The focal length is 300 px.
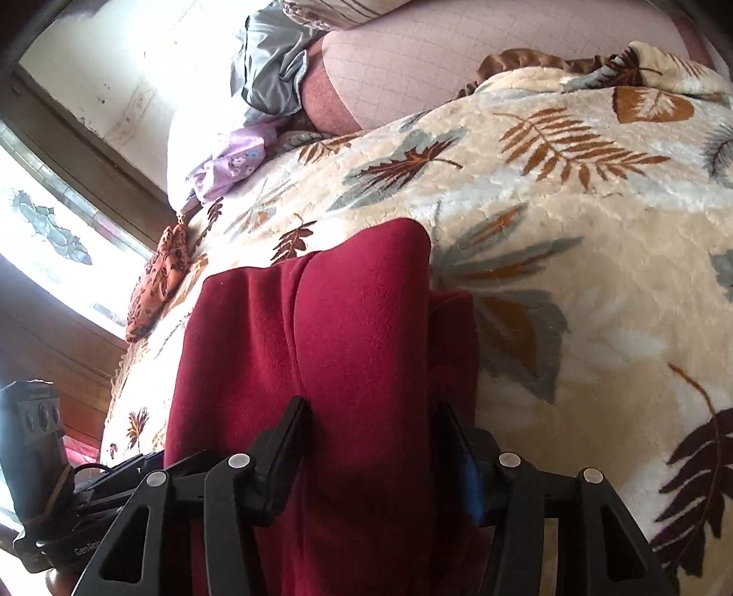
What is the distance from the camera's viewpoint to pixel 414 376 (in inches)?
3.88

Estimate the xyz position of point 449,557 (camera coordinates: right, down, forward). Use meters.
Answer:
(0.032, 0.099, 0.078)

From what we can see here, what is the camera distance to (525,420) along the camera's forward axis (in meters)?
0.119

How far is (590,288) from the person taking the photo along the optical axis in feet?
0.432

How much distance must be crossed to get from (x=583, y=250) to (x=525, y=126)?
6.79 inches

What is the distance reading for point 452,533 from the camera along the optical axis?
8.1 centimetres

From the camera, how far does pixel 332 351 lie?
117mm

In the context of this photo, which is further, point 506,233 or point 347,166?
point 347,166

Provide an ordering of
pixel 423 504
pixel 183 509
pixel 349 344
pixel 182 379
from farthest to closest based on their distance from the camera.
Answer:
pixel 182 379 → pixel 349 344 → pixel 423 504 → pixel 183 509

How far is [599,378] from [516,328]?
0.180ft

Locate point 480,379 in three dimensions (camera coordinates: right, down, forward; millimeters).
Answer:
(60, 42, 144)

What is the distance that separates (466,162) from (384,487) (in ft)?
0.873

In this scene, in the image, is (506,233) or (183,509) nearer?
(183,509)

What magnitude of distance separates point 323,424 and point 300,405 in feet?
0.038

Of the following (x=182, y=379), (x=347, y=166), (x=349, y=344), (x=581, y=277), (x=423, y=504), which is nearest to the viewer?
(x=423, y=504)

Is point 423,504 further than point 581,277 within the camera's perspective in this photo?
No

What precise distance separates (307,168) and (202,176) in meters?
0.319

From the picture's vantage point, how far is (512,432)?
11.9 cm

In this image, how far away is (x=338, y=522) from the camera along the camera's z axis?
8.0cm

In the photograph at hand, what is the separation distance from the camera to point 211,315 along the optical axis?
0.198 meters

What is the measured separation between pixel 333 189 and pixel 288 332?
0.825ft

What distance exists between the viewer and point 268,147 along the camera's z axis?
0.494m

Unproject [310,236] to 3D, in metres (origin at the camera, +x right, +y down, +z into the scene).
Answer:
(-0.060, -0.067, 0.311)
